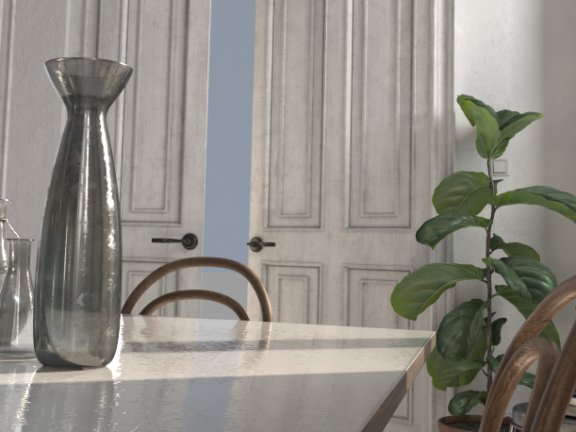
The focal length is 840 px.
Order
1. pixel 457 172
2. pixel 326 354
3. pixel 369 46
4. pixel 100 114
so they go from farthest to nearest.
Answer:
pixel 369 46, pixel 457 172, pixel 326 354, pixel 100 114

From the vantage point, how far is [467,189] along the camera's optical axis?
355 cm

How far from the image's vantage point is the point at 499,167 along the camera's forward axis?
3.73 metres

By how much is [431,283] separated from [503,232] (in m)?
0.44

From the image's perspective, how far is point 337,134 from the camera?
13.5ft

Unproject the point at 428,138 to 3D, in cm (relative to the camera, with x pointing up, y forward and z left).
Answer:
(35, 383, -63)

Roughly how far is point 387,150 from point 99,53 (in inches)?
61.1

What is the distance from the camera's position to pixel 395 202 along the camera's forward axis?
3920 mm

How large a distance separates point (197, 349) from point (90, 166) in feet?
1.26

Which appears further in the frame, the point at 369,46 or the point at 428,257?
the point at 369,46

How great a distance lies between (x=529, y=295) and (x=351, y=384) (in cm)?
223

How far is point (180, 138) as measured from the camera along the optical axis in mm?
4120

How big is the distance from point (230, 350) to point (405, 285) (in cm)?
234

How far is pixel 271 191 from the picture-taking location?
4.36 m

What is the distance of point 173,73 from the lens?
4149mm

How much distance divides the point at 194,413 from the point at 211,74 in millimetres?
44865

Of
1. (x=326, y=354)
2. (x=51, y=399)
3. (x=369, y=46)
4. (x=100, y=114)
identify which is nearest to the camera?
(x=51, y=399)

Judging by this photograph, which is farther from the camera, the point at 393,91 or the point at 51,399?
the point at 393,91

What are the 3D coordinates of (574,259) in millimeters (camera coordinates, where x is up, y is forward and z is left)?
(-181, 3649, -1201)

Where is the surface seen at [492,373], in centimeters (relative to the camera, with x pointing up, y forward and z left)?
(-67, 370, -87)

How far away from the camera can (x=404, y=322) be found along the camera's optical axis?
3871 millimetres

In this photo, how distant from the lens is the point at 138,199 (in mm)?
4155

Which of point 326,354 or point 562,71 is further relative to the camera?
point 562,71
